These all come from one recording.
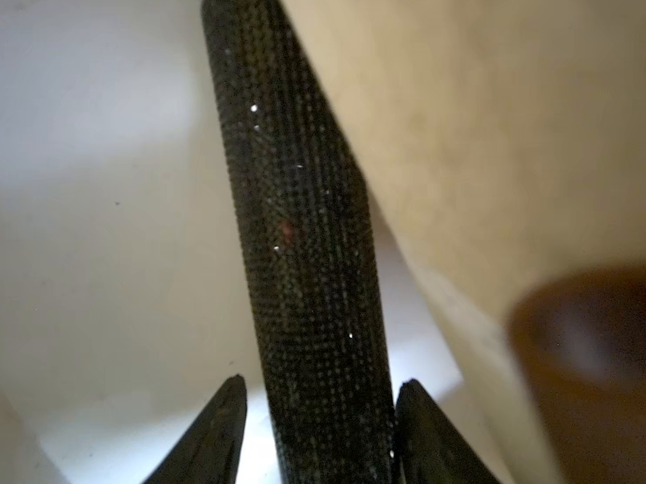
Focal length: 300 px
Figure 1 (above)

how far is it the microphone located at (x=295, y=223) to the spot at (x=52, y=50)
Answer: about 3.7 inches
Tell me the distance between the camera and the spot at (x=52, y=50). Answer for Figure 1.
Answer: about 3.4 inches
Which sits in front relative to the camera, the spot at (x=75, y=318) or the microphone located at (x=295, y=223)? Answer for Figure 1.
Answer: the microphone located at (x=295, y=223)
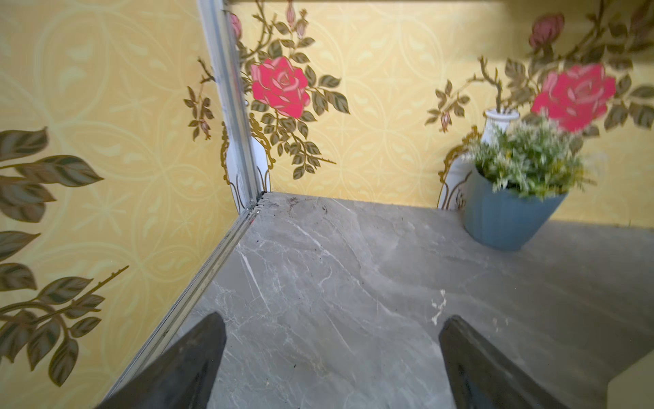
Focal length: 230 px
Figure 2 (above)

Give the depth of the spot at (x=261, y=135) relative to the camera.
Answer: about 21.3 inches
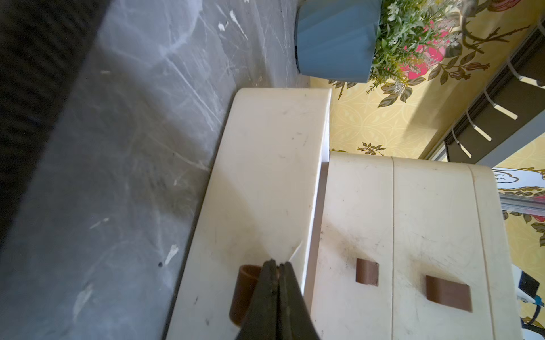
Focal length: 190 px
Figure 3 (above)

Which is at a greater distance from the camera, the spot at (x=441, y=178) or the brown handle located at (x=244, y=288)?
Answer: the spot at (x=441, y=178)
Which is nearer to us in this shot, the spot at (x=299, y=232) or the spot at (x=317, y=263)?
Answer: the spot at (x=299, y=232)
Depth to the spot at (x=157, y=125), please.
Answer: about 3.9 inches
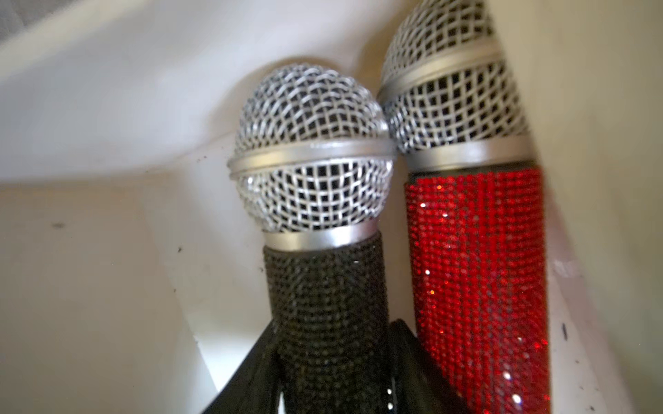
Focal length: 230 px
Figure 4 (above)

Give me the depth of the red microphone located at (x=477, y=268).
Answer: about 2.5 inches
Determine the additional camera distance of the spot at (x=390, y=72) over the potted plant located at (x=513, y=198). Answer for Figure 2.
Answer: about 3.2 inches
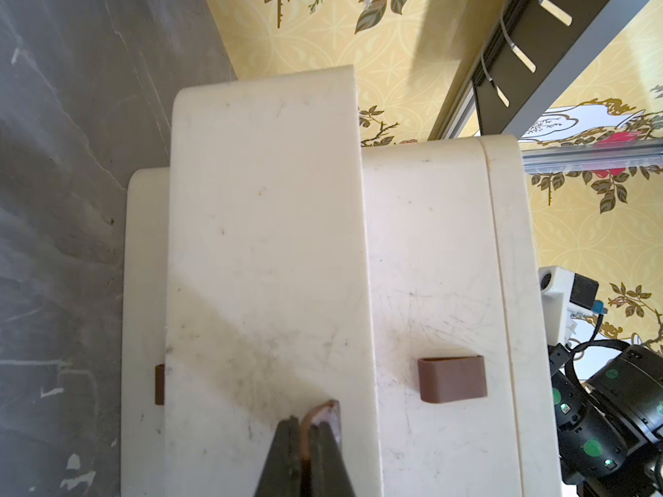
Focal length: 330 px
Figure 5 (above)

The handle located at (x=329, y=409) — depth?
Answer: about 3.7 inches
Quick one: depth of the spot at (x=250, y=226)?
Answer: about 4.1 inches
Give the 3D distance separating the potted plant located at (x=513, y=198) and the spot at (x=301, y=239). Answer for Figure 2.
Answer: about 14.3 inches
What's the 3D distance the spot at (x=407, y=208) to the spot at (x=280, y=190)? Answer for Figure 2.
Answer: about 12.8 inches
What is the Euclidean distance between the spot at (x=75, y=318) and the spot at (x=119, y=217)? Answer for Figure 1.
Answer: about 1.4 inches
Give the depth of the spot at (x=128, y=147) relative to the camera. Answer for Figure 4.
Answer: about 2.8 inches
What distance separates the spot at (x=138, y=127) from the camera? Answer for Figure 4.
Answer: about 2.6 inches
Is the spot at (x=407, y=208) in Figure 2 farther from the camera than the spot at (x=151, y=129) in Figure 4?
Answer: yes
